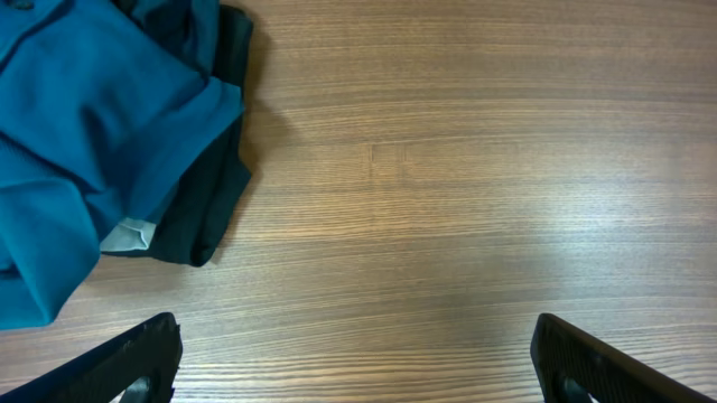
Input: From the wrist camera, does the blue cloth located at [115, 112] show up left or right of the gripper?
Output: left
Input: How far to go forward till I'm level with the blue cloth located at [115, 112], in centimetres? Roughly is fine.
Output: 16 cm
